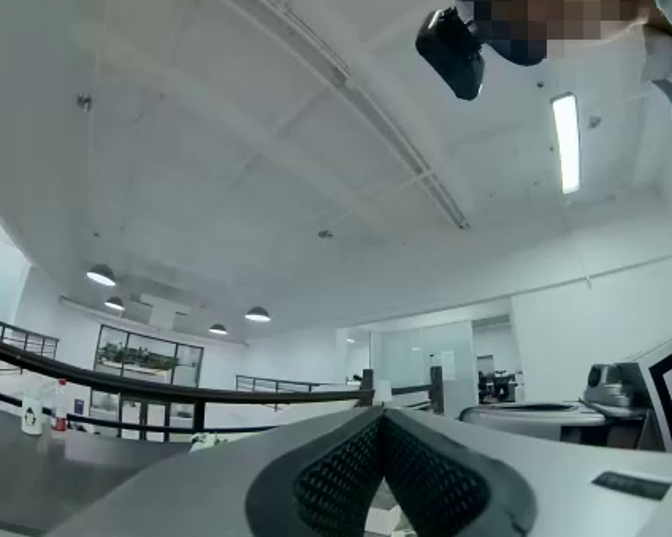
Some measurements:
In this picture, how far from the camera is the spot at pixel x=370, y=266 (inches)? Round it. ~185 in
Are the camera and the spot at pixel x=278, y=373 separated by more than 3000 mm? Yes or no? yes
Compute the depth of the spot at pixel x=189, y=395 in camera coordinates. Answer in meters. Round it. ~1.16 m
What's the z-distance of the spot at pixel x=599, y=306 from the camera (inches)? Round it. ~73 in
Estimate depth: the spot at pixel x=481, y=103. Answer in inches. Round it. ~73 in
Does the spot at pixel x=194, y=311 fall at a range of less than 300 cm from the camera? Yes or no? no
